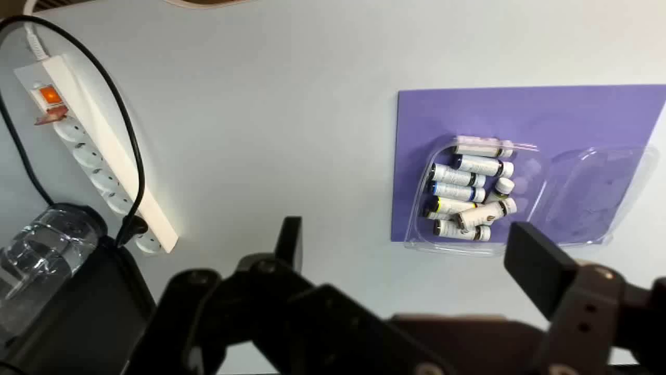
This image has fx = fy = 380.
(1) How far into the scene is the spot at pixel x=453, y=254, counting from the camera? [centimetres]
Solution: 63.7 cm
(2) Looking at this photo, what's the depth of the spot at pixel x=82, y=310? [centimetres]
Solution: 57.7 cm
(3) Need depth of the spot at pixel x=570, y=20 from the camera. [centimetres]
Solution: 42.6 cm
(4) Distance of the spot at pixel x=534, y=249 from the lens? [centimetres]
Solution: 13.8 cm
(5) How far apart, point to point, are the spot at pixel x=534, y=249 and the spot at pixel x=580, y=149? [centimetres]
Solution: 46.2 cm
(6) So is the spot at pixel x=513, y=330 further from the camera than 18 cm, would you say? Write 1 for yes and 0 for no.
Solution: 0
